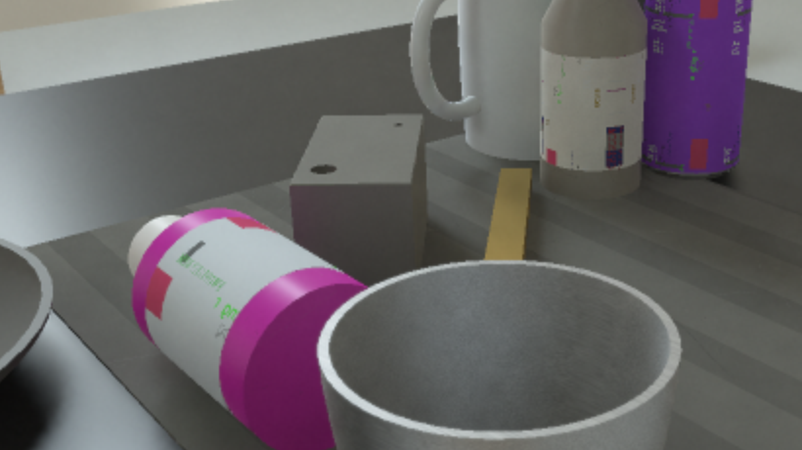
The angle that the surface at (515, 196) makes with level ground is 0 deg.
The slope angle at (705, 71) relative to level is 90 deg.
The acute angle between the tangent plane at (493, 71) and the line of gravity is 2 deg.
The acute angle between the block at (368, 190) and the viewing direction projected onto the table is 5 deg.
